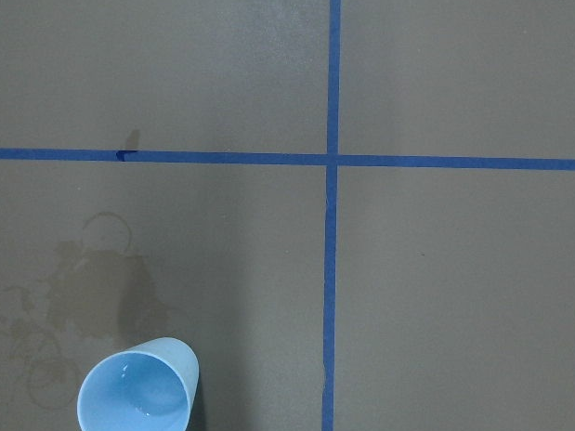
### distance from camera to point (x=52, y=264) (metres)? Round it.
0.38m

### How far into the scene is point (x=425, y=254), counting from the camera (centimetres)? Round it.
38cm

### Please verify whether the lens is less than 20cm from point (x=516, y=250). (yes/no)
no

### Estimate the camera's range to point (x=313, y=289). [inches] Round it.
15in

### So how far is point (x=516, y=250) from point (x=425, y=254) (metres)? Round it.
0.08m

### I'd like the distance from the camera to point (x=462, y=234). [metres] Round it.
0.38m

